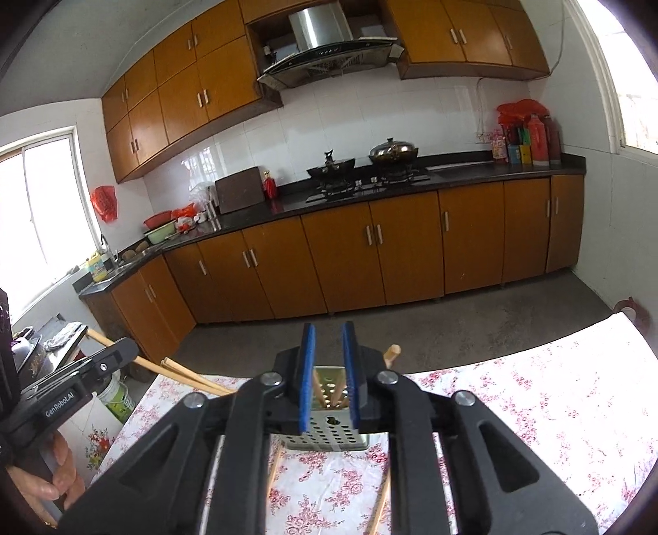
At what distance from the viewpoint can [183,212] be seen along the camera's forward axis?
6.366 ft

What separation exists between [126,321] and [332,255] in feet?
4.57

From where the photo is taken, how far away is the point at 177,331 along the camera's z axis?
164.7 centimetres

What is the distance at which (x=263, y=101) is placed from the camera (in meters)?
1.31

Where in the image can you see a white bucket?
(117, 397)

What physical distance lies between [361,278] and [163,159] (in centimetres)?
195.4

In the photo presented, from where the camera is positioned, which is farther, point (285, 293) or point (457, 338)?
point (285, 293)

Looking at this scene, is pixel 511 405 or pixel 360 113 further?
pixel 360 113

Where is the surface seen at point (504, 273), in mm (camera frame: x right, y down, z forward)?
(1132, 35, 1335)

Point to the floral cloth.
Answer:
(555,412)

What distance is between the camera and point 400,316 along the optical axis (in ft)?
4.95

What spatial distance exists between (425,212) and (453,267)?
38.9 centimetres

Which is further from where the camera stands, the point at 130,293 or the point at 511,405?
the point at 130,293

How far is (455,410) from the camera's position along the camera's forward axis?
66 mm

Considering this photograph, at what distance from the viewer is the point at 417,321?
1.42 metres

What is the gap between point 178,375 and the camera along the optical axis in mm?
189

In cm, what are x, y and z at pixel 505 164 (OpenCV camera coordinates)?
(121.9, -71.6, 131.7)

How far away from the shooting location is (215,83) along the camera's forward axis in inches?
47.55

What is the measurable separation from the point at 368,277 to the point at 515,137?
5.032 feet
